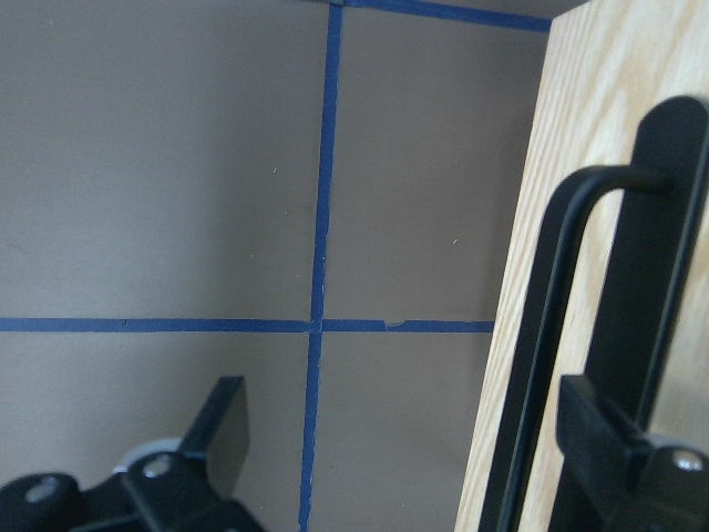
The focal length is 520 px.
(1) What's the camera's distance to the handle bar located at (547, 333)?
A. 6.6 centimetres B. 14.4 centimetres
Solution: B
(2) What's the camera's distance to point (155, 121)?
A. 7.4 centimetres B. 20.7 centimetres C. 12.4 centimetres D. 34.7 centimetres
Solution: D
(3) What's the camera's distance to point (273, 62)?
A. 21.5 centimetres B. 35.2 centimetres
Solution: B
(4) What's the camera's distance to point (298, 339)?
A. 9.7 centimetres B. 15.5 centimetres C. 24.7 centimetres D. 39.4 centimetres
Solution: D
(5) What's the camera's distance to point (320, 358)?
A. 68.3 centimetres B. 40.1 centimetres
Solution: B
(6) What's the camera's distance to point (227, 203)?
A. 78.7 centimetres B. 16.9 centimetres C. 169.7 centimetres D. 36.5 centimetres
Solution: D
